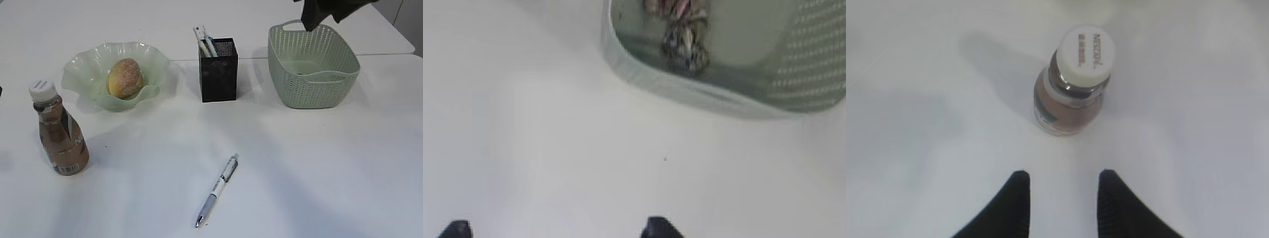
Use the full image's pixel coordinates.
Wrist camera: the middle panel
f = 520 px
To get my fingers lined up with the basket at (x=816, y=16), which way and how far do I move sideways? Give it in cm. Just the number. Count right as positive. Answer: +18.3
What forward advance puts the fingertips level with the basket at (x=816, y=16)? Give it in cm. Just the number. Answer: 25.4
